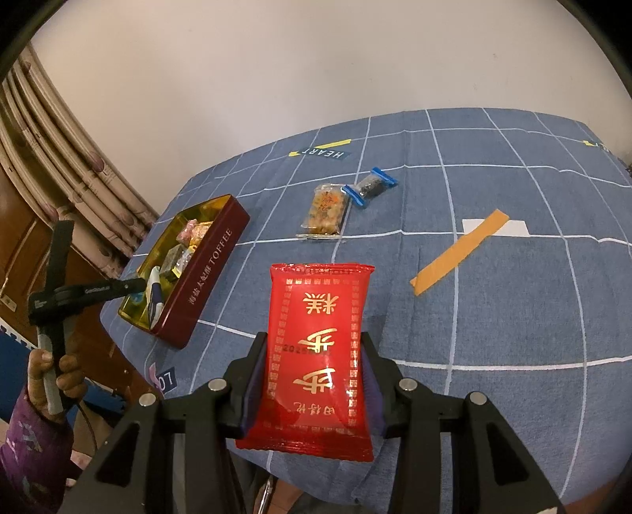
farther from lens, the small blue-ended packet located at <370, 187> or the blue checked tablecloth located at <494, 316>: small blue-ended packet
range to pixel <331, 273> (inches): 5.0
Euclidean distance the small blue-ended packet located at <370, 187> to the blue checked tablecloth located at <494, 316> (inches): 7.8
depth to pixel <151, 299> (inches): 12.5
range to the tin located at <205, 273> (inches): 11.8
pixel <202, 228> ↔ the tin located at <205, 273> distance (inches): 4.0
